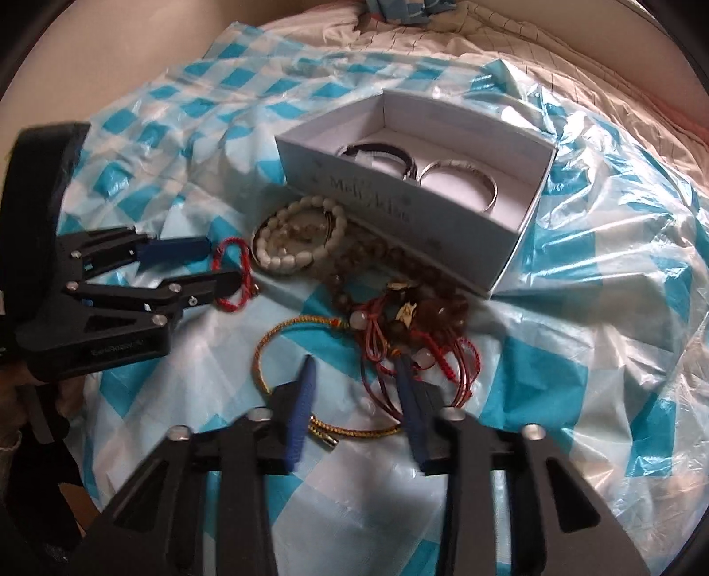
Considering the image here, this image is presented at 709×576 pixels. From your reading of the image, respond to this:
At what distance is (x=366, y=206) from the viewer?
0.16 meters

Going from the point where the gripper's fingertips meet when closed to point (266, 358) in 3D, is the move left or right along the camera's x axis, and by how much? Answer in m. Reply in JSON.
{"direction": "left", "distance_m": 0.048}

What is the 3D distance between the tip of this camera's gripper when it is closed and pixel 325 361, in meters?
0.02

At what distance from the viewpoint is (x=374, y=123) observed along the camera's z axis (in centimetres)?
23.9

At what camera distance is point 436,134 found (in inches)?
8.70

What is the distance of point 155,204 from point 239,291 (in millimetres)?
205

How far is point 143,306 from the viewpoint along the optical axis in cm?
10.3

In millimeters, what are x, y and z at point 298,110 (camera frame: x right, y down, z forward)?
(-77, -251, 298)

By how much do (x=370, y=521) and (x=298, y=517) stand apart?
3.1 centimetres

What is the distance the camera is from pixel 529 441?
0.06 metres

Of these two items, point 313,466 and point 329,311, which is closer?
point 313,466

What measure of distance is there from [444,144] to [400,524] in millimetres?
287

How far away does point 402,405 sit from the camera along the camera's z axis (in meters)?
0.09

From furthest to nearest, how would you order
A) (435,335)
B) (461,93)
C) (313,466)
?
(461,93)
(435,335)
(313,466)

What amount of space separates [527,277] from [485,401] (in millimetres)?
76

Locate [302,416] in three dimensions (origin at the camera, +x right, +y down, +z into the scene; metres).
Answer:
(-0.018, 0.040, 0.084)

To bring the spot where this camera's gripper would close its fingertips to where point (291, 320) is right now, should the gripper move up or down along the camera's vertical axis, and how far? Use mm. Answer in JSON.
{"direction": "up", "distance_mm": 24}

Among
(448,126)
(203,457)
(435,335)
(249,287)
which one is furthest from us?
(448,126)

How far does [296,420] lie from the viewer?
78mm

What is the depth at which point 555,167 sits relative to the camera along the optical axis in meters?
0.19

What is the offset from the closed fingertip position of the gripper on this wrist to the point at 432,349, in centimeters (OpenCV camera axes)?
(3.7, -1.1, 0.0)

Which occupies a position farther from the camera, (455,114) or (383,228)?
(455,114)

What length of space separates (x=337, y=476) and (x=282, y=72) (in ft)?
1.95

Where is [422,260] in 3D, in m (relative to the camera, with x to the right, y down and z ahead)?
(0.039, -0.022, 0.157)

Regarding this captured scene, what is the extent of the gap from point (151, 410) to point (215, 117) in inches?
16.42

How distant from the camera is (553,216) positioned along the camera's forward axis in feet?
0.53
